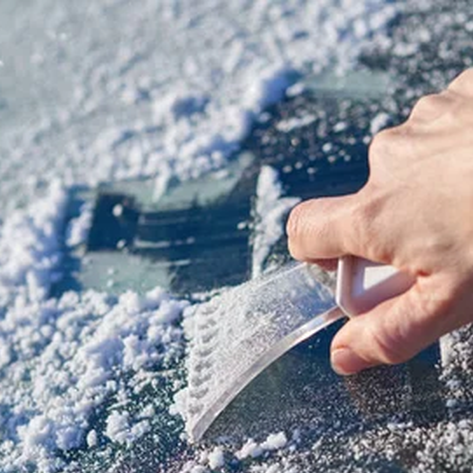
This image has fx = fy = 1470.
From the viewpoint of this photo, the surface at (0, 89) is 28.2 inches away.
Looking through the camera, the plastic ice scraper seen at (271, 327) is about 20.4 inches away.
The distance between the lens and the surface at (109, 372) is 21.8 inches.
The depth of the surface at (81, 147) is 26.4 inches.
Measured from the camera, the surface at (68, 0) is 30.4 inches away.
